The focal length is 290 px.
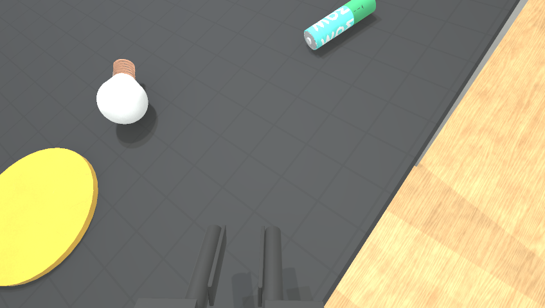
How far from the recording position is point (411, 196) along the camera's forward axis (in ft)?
3.290

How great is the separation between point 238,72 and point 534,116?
4.199 ft

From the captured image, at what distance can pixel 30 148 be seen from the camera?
207 mm

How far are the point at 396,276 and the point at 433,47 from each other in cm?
90.0

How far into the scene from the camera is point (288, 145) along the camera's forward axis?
0.559ft

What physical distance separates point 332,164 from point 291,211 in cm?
3.4

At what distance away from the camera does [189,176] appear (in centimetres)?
17.4

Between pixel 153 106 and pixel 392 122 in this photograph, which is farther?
pixel 153 106

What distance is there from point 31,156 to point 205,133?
12.3 cm

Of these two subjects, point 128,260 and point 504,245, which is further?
point 504,245

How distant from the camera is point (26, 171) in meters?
0.193

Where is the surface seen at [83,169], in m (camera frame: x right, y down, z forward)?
(-0.120, 0.010, 0.185)

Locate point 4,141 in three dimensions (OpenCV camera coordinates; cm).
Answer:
(-19.7, -0.9, 21.5)

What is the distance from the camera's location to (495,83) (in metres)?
1.124

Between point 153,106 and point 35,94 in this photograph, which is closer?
point 153,106

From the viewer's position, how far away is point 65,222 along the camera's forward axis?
0.561ft

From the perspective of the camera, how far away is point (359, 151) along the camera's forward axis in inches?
6.34

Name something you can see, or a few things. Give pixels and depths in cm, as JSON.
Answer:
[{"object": "battery", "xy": [338, 22], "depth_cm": 18.8}, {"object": "bulb", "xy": [122, 95], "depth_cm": 17.6}, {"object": "coaster", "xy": [43, 212], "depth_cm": 17.7}]
